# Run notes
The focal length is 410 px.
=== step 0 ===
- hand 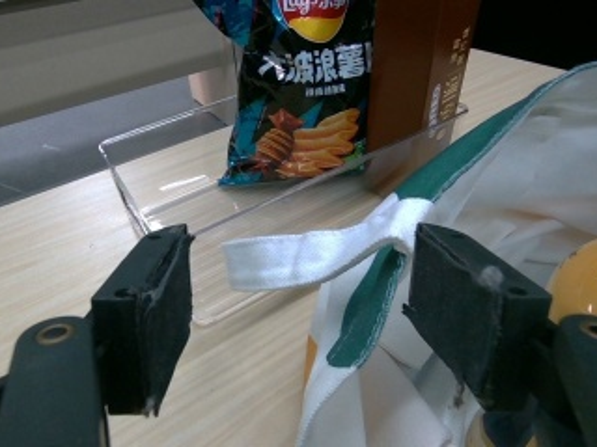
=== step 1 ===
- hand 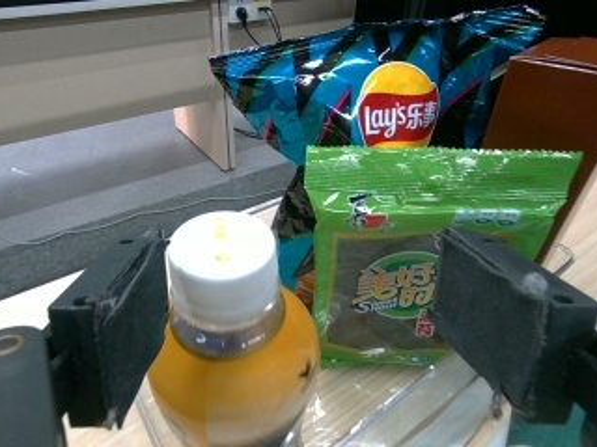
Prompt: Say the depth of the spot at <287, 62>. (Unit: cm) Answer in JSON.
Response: {"result_cm": 20.5}

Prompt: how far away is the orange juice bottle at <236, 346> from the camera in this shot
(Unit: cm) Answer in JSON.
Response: {"result_cm": 11.2}

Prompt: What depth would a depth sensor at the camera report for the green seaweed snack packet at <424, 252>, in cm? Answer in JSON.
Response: {"result_cm": 20.6}

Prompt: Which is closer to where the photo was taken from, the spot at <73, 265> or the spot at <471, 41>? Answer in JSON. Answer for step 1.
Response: {"result": "spot at <471, 41>"}

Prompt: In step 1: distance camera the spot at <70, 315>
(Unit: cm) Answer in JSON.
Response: {"result_cm": 6.1}

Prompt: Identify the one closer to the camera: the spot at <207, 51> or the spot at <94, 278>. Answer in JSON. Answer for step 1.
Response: {"result": "spot at <94, 278>"}

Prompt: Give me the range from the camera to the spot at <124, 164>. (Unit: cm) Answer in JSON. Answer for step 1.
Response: {"result_cm": 176.1}

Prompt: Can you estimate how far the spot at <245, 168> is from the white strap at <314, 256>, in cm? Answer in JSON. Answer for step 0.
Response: {"result_cm": 21.1}

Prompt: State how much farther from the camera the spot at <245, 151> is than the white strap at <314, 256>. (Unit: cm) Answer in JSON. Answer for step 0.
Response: {"result_cm": 18.3}

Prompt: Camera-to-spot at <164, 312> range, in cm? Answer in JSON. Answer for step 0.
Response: {"result_cm": 7.8}

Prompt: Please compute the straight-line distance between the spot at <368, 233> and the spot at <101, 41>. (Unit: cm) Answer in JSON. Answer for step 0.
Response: {"result_cm": 147.3}

